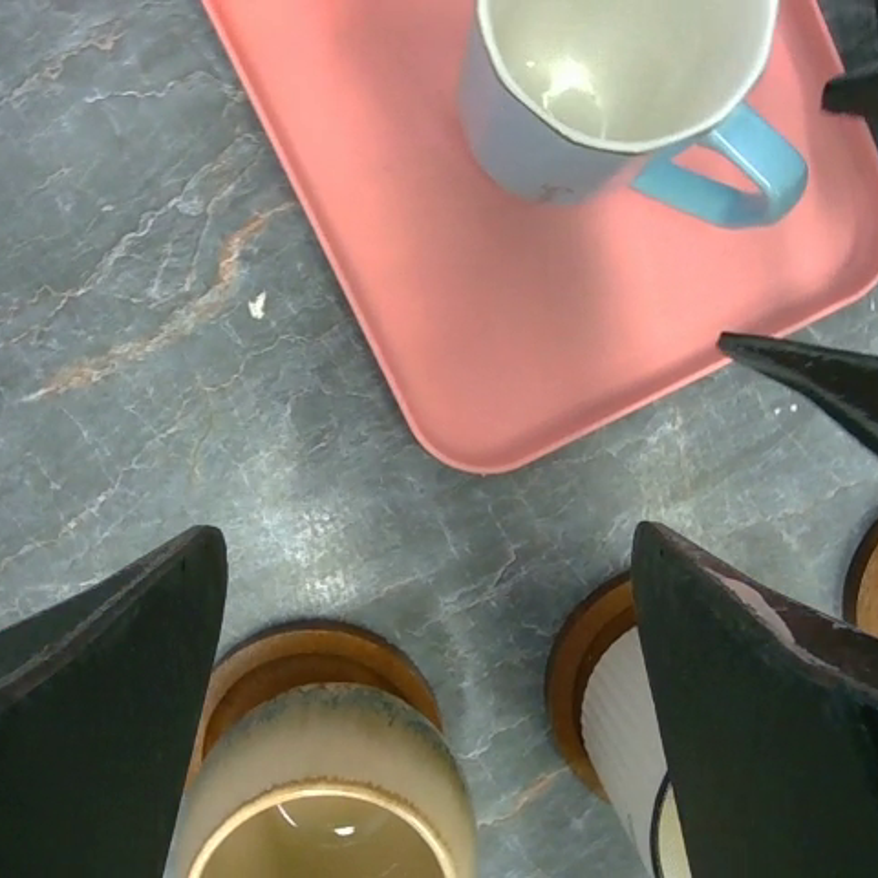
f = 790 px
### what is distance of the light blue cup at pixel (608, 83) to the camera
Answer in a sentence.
The camera is separated from the light blue cup at pixel (608, 83) by 12.0 in.

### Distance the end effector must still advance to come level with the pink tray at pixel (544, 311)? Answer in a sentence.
The axial distance from the jaws to the pink tray at pixel (544, 311) is 6.6 in.

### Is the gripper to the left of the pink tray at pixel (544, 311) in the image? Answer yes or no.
Yes

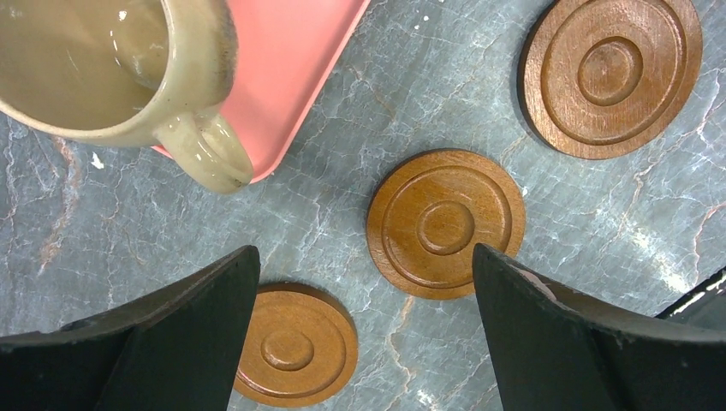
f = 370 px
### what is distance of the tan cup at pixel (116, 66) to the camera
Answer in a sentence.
The camera is separated from the tan cup at pixel (116, 66) by 8.4 in.

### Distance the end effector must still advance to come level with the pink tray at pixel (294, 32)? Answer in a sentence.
The axial distance from the jaws to the pink tray at pixel (294, 32) is 5.5 in.

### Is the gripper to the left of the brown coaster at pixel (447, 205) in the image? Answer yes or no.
Yes

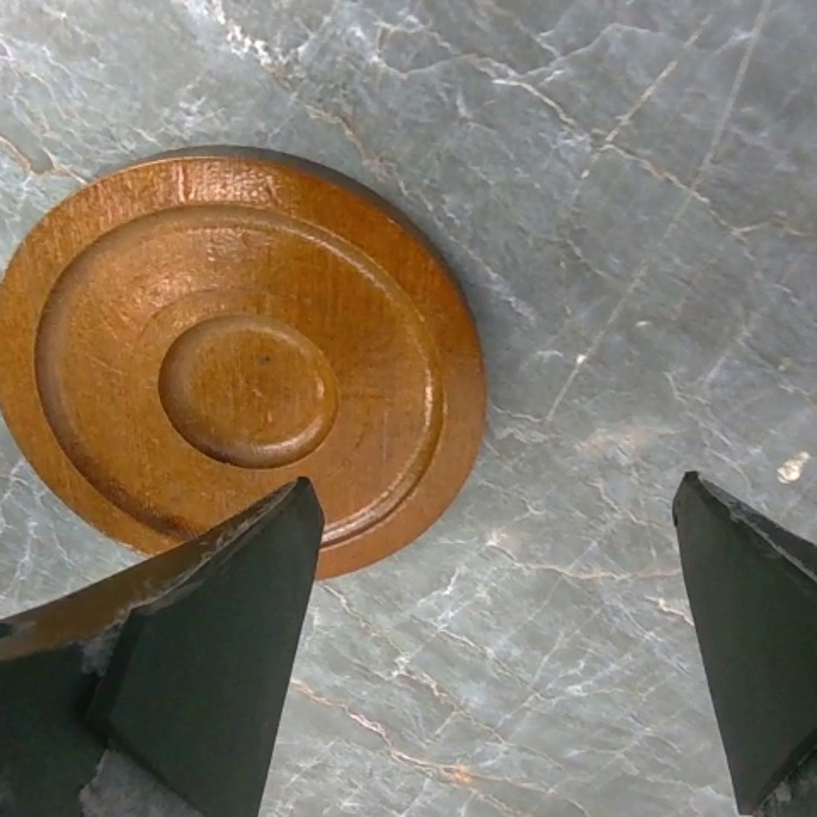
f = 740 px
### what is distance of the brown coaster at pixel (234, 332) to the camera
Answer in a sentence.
The camera is separated from the brown coaster at pixel (234, 332) by 6.5 in.

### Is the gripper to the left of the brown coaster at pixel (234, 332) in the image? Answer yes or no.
No

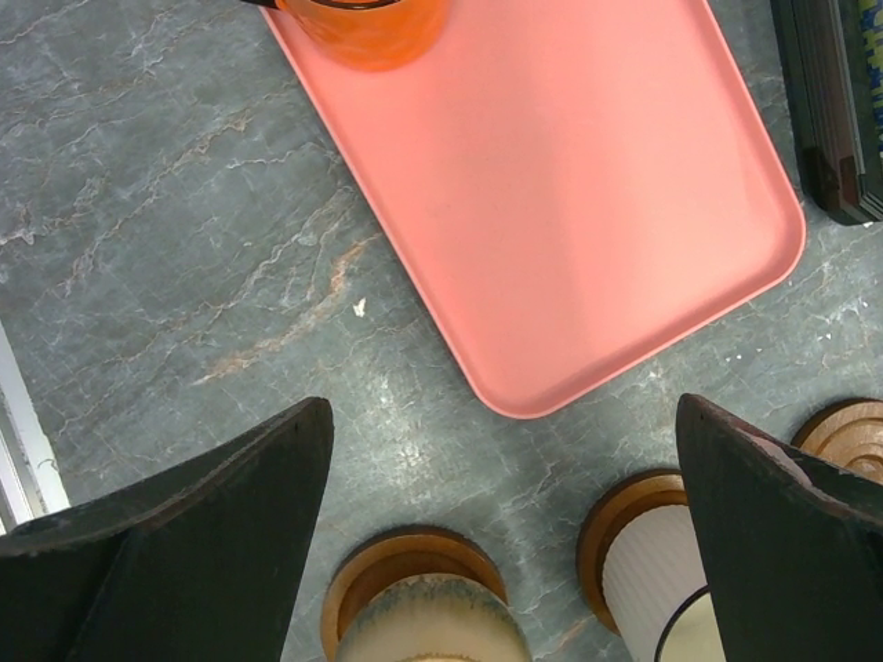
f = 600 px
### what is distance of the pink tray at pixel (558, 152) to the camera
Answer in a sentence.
The camera is separated from the pink tray at pixel (558, 152) by 13.4 in.

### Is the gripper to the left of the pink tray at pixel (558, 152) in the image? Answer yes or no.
Yes

